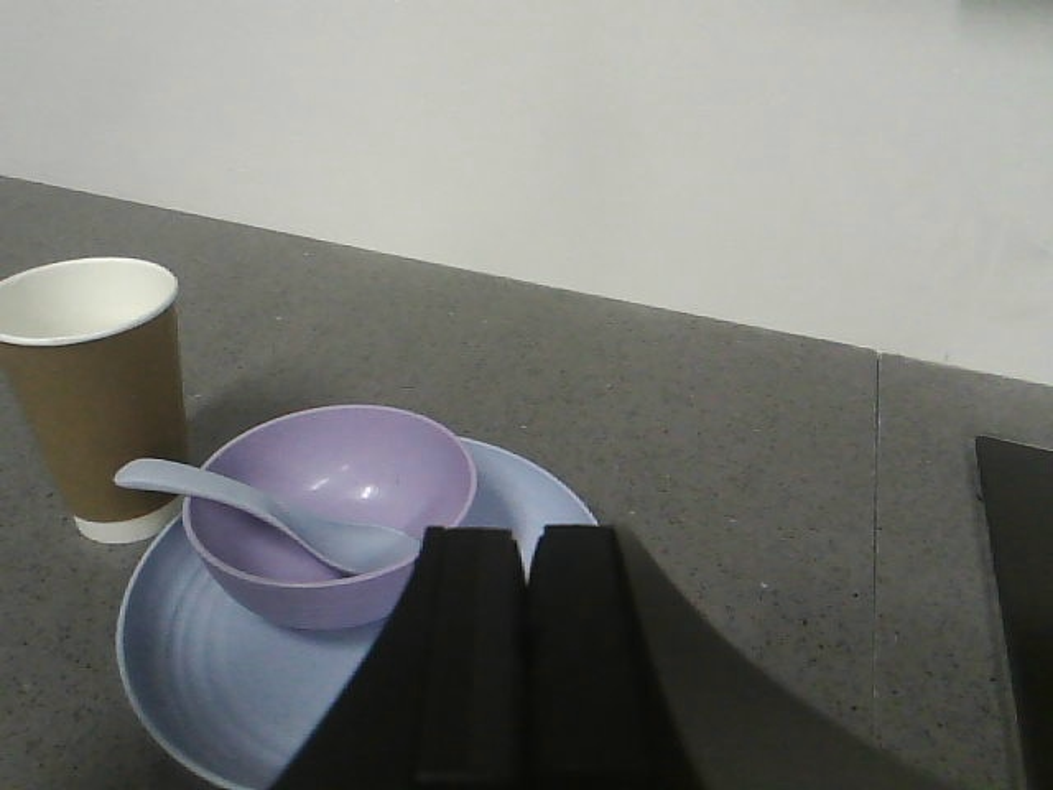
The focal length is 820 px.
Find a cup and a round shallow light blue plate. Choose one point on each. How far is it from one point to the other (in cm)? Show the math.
Cup: pixel (94, 395), depth ≈ 37.9 cm
Round shallow light blue plate: pixel (214, 675), depth ≈ 34.9 cm
Difference in the image plane ≈ 13.6 cm
Depth difference = 37.9 - 34.9 = 3.0 cm
Distance = √(difference in the image plane² + depth difference²) = √(13.6² + 3.0²) = 13.9 cm
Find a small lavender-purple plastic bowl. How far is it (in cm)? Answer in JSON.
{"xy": [329, 511], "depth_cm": 43.5}
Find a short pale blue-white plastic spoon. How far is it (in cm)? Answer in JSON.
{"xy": [247, 507], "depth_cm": 37.6}
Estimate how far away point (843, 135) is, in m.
0.592
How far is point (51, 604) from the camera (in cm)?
38.9
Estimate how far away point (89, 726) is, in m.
0.334
